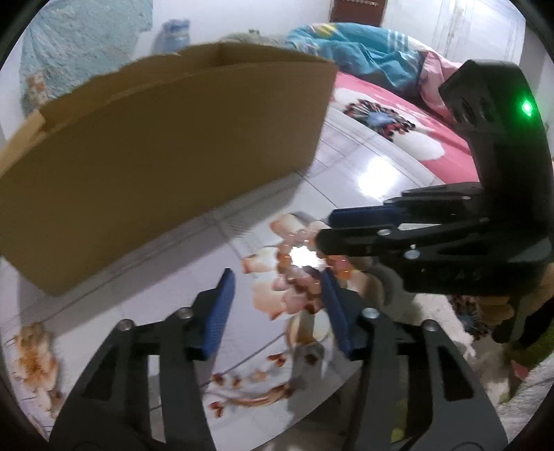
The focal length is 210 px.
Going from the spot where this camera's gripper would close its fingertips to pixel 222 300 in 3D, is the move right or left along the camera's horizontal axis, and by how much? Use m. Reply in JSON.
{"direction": "left", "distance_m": 0.026}

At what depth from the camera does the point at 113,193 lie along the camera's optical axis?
9.6 centimetres

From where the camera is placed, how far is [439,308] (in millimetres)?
133

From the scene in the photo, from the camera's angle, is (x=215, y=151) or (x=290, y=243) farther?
(x=290, y=243)

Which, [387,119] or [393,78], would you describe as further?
[393,78]

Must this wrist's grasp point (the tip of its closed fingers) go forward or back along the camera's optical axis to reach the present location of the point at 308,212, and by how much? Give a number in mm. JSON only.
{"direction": "forward", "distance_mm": 53}

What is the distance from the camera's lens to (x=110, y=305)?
108mm

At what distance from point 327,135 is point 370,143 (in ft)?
0.19

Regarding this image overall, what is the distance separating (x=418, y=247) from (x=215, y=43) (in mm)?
324

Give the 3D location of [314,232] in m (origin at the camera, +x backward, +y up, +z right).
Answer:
(-0.170, -0.010, 0.029)

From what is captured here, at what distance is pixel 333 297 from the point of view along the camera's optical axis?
0.302 ft

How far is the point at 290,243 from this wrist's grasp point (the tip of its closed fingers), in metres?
0.04

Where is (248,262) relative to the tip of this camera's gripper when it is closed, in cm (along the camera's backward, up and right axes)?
(-1.7, 0.5, -2.1)

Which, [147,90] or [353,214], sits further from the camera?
[353,214]

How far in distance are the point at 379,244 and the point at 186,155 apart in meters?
0.12

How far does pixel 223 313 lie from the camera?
9.0cm

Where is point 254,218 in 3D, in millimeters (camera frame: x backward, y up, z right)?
(-172, 2, -20)

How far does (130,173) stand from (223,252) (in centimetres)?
8.5

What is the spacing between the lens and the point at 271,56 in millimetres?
189

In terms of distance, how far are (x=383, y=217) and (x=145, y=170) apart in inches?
6.06

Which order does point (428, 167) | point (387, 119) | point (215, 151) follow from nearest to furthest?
point (215, 151) < point (428, 167) < point (387, 119)

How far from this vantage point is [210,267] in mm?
141

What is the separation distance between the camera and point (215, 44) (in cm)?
20.7

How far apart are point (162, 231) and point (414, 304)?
0.685 ft

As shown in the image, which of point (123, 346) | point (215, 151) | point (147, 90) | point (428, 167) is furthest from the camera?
point (428, 167)

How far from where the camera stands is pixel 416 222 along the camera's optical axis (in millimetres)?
132

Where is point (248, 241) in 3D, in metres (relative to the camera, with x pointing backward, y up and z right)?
(-0.158, -0.016, -0.022)
